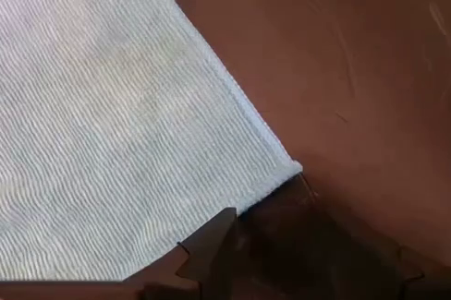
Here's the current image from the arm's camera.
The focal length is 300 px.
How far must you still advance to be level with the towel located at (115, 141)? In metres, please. 0.029 m
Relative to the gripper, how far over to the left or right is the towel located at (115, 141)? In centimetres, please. 6.8 cm to the left
